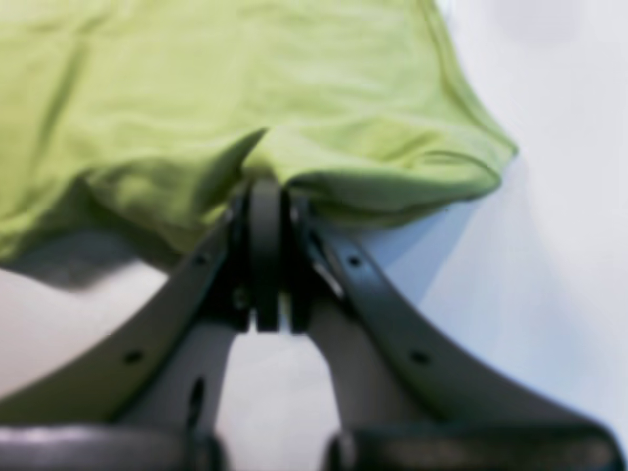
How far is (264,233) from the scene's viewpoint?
0.309 ft

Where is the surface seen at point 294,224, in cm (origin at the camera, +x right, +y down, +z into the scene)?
(-0.6, -0.3, 9.8)

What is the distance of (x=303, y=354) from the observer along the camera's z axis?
160mm

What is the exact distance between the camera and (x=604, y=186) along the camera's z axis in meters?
0.219

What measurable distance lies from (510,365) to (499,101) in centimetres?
16.8

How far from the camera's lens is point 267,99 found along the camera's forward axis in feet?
0.707

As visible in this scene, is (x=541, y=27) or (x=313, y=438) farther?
(x=541, y=27)

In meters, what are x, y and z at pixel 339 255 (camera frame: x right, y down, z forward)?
(0.006, 0.005, 0.086)

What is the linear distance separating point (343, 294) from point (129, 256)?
0.145m

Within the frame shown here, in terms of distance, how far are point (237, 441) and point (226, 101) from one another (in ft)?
0.596

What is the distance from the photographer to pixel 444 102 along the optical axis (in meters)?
0.227

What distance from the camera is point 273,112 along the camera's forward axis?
8.33 inches

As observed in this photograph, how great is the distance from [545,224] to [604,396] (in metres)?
0.084

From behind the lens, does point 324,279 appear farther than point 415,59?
No

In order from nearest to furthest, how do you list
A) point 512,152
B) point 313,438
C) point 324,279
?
point 324,279 < point 313,438 < point 512,152

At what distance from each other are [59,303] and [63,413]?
156mm

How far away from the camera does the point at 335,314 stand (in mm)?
79

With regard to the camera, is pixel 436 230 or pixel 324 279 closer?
pixel 324 279

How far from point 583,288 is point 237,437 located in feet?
0.584

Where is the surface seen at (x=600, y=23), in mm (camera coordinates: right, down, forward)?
(222, -165, 299)

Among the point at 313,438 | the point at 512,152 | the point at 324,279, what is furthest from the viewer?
the point at 512,152

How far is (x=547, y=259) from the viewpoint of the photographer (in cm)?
19.5

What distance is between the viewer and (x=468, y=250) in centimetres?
19.3
